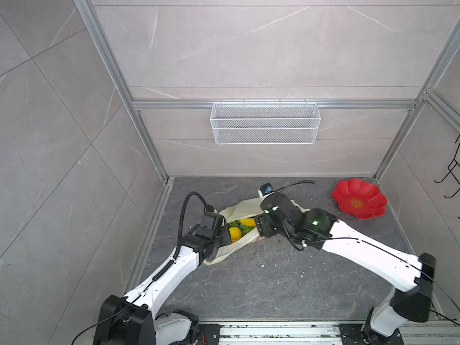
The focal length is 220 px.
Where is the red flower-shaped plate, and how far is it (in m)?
(357, 197), 1.145 m
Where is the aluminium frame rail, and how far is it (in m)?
(104, 46), 0.766 m
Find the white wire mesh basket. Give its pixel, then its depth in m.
(229, 126), 0.955 m
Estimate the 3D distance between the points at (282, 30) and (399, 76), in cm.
49.3
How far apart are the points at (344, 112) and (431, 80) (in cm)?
32.4
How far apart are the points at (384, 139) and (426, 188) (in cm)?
29.8
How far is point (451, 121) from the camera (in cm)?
77.0
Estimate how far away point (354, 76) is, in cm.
87.2
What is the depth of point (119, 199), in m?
0.905
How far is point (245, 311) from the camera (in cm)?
80.9
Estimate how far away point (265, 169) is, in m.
1.240
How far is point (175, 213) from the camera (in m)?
1.083
